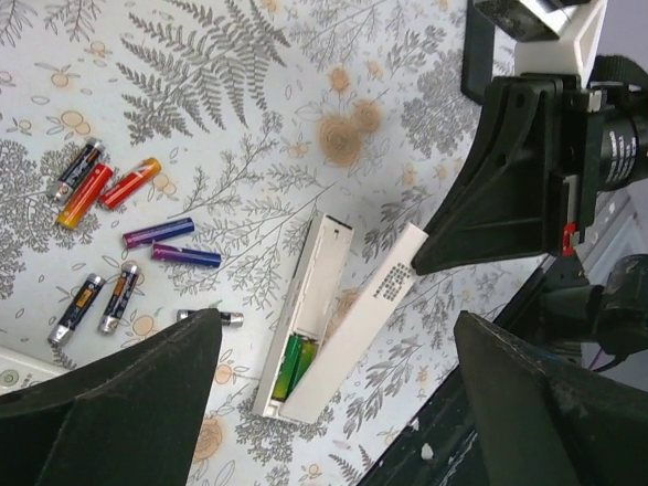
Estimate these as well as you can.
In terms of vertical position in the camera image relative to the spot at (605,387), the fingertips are further up.
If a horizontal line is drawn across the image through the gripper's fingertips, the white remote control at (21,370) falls below it.
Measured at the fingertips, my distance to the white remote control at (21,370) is 17.6 cm.
